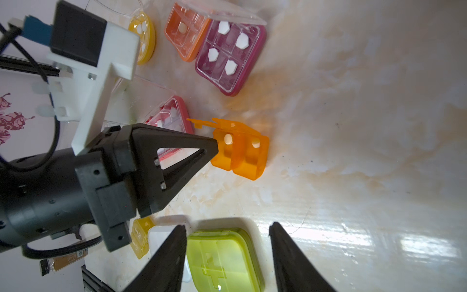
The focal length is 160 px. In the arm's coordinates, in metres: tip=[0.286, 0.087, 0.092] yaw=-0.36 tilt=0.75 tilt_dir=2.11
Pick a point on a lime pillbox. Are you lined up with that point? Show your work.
Lime pillbox: pixel (222, 257)
Going straight down, the gripper lands at: (280, 194)
Error right in the image: about -0.058 m
Error up in the image: about -0.074 m
Image right, in the arm's axes = (cos(yaw), sin(yaw)) = (cos(-0.36), sin(-0.36)) = (0.936, -0.352)
Image up, in the arm's axes = (-sin(yaw), cos(yaw)) = (0.352, 0.936)
Move = error right * image right + error up * image up = -0.058 * (0.936, -0.352) + (-0.074) * (0.352, 0.936) = (-0.080, -0.049) m
Target = tip + move = (0.286, 0.087) + (-0.080, -0.049) = (0.206, 0.038) m
Distance to move = sqrt((-0.080)^2 + (-0.049)^2) = 0.094 m
Lined up (within 0.02 m)? 0.094 >= 0.02, so no
